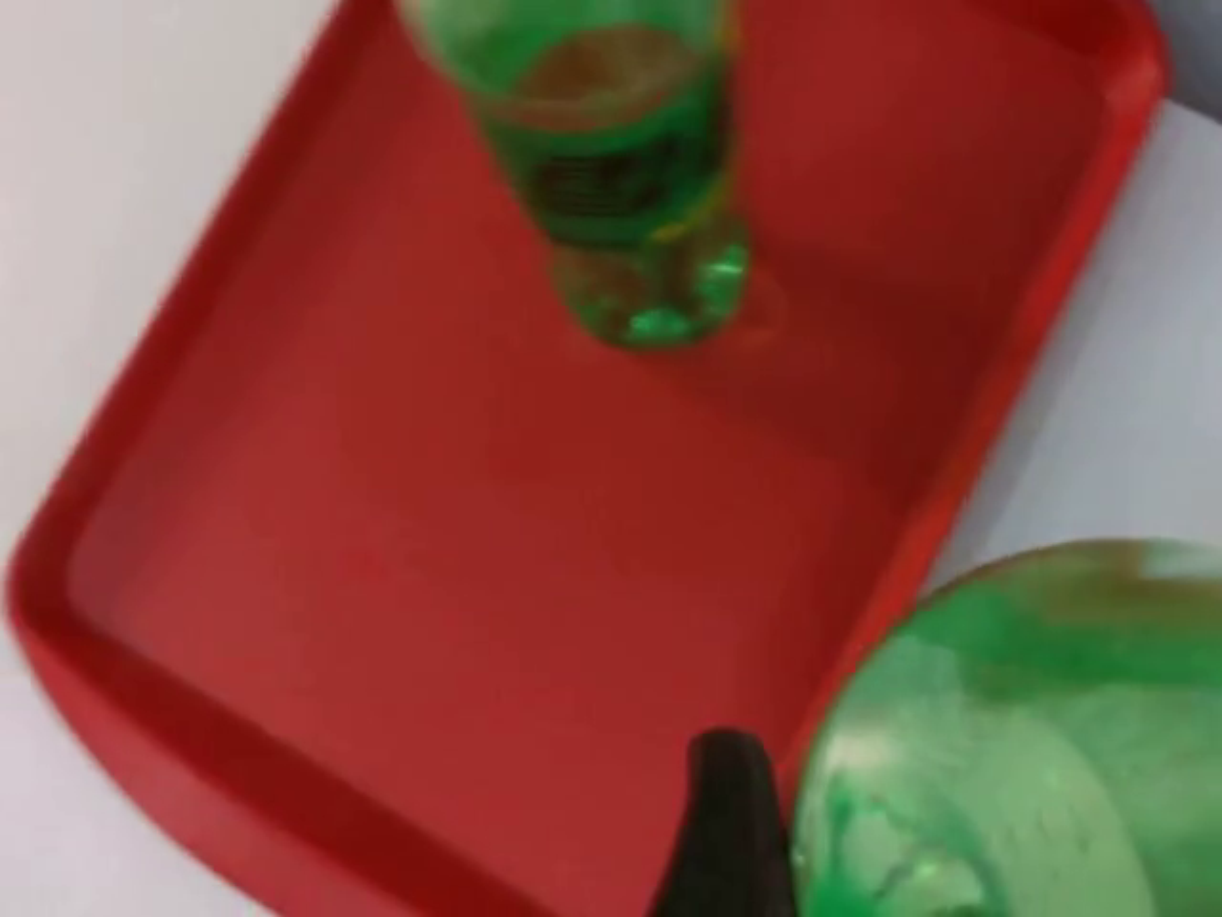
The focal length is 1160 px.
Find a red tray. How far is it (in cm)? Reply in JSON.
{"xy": [396, 572], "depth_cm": 37.7}
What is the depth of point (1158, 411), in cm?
35.7
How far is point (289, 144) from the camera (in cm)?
40.0
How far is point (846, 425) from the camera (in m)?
0.366
